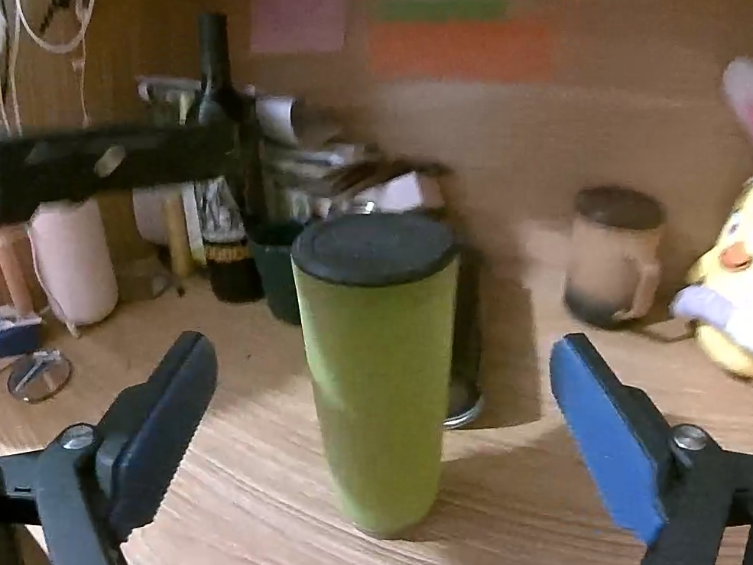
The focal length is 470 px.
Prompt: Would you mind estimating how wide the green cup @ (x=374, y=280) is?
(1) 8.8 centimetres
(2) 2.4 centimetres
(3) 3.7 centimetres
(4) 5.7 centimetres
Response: 4

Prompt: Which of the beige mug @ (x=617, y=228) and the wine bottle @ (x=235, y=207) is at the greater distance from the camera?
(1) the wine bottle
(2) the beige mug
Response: 1

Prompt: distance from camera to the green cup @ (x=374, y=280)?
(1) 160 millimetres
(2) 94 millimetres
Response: 1

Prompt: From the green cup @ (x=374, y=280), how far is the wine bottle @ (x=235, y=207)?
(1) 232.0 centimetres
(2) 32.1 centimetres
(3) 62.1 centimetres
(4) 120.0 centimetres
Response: 2

